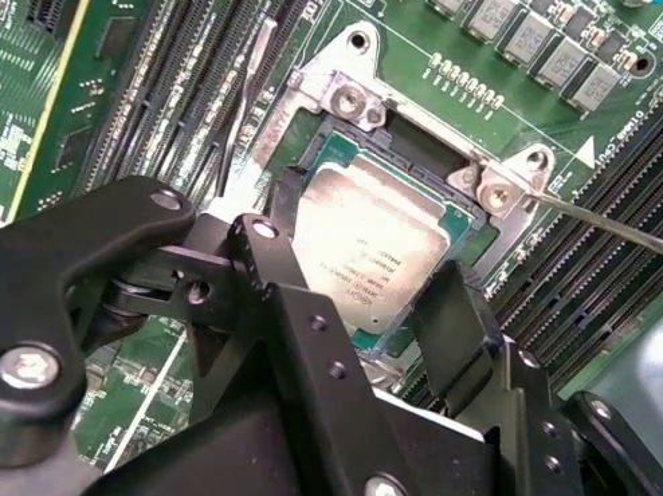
Q: Guess how far the cpu located at (367, 252) is from the lens.
(A) 3.3 inches (B) 10.1 inches (C) 5.8 inches (D) 17.5 inches
A: C
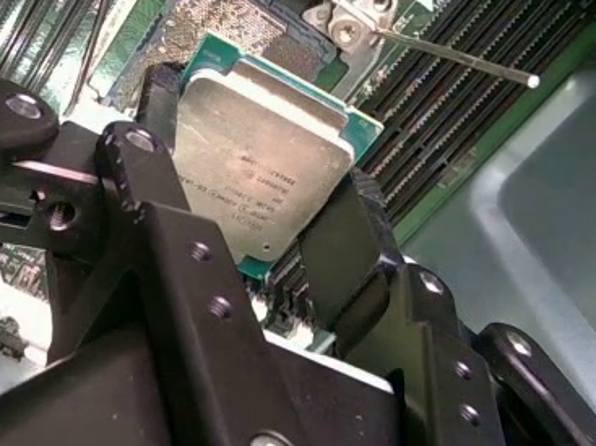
Q: Guess how far the thin locking lever located at (463, 59) is from the lens.
(A) 5.9 inches (B) 12.4 inches (C) 2.9 inches
A: A
